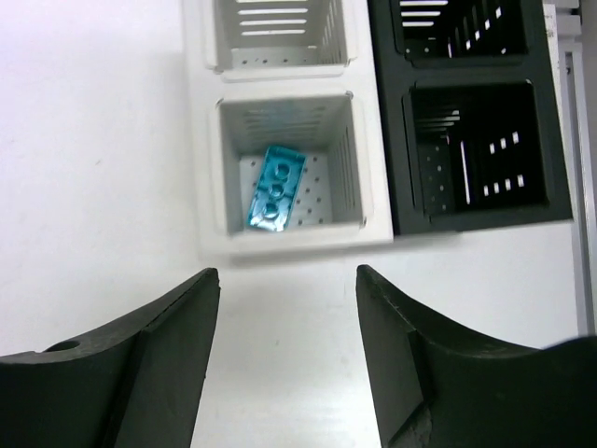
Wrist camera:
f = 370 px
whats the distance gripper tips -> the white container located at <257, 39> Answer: 23.1 centimetres away.
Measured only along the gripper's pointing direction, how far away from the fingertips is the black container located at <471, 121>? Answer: The black container located at <471, 121> is 15.8 centimetres ahead.
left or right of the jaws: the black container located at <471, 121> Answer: Going by the photo, right.
